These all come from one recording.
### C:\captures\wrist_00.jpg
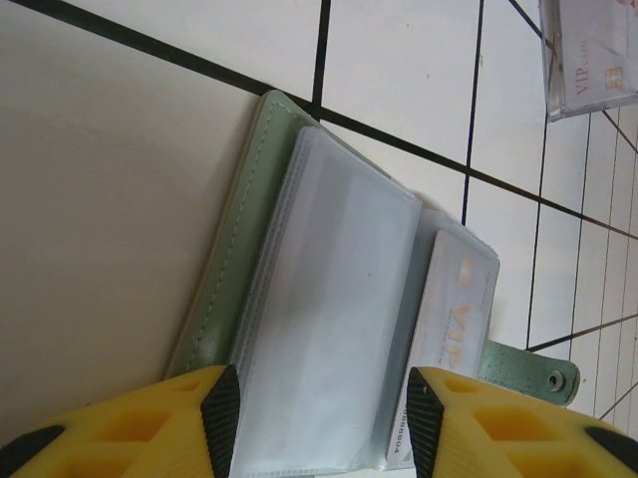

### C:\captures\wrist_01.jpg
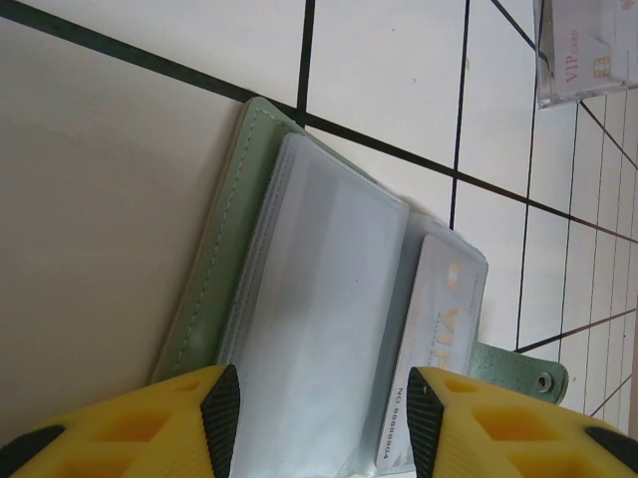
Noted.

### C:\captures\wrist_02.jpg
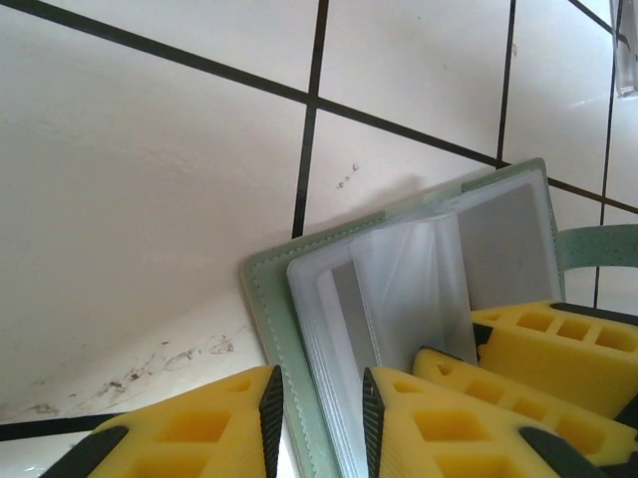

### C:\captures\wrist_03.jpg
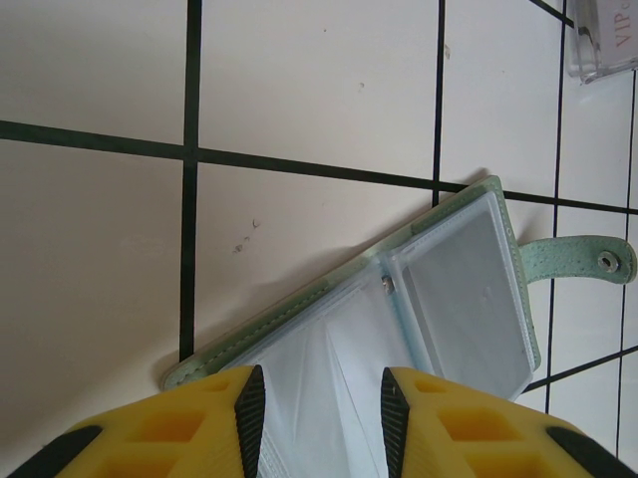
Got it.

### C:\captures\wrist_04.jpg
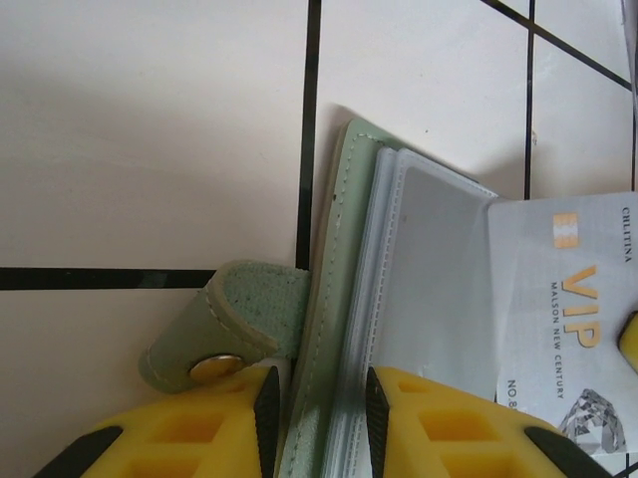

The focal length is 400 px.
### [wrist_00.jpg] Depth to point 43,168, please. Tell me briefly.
Approximately 77 millimetres.

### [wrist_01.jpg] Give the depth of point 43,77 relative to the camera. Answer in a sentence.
I'd estimate 77 millimetres.

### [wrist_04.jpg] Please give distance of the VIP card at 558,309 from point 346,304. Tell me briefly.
Roughly 79 millimetres in a straight line.

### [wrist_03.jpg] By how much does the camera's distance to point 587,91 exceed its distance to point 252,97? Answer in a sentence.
I'd say 115 millimetres.

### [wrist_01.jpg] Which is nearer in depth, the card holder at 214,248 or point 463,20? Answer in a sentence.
The nearer one is the card holder at 214,248.

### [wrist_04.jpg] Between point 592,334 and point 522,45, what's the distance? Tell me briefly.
Roughly 110 millimetres in a straight line.

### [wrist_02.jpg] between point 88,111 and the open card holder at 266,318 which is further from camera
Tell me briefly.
the open card holder at 266,318

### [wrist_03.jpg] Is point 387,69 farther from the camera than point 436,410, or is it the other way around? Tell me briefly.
Probably point 387,69.

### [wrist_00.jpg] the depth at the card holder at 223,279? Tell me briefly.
100 millimetres from the camera.

